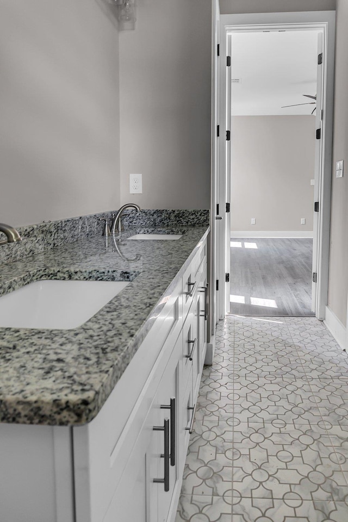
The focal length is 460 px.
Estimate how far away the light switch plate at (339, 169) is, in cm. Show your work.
Edges: (339, 160), (339, 178)
Real span ≈ 11.8 cm
Apparent span = 178 - 160 = 18 px
Depth = focal length × real span / apparent span = 460 × 11.8 / 18 = 301.6 cm
